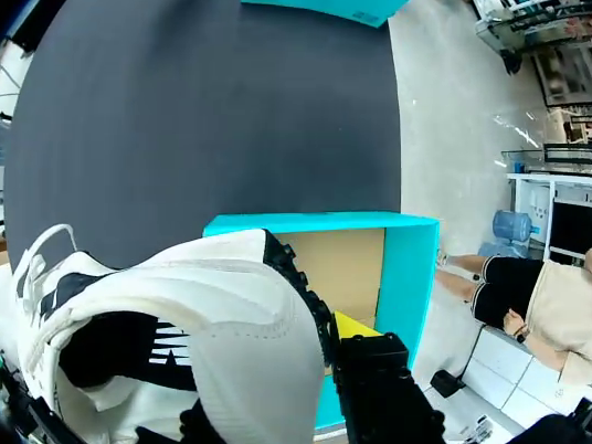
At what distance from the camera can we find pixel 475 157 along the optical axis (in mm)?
1445

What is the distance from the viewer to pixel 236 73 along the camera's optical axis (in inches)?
12.66

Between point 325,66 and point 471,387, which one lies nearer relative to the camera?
point 325,66

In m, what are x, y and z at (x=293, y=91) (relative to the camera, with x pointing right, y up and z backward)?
(-0.008, 0.220, -0.347)

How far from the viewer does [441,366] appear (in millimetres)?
1721

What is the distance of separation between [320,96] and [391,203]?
236 mm

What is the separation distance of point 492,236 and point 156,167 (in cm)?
244.1

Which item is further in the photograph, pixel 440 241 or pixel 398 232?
pixel 440 241

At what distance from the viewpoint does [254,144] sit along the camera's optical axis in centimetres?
34.6

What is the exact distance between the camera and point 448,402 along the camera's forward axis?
5.007 ft

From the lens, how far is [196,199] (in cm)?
33.7

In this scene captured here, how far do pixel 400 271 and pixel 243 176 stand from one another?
301 mm

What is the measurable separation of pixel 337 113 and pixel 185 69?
0.281 m

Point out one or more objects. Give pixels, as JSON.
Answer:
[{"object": "shoe", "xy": [199, 319]}]

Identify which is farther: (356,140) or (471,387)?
(471,387)

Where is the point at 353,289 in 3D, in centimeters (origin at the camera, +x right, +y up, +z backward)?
(10.7, -12.7, -41.1)

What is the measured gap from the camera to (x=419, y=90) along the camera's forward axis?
1261mm

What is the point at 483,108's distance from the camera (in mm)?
1431
